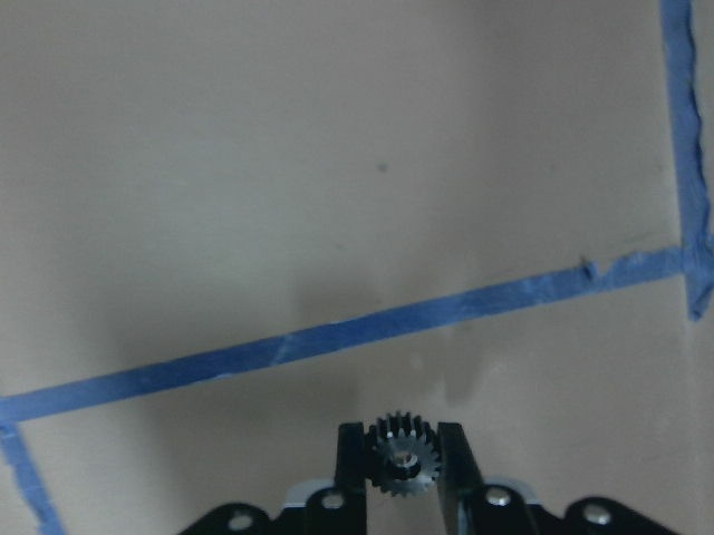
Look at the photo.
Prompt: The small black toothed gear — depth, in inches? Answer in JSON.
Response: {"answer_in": 5.7}

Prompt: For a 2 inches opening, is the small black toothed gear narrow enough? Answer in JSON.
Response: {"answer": true}

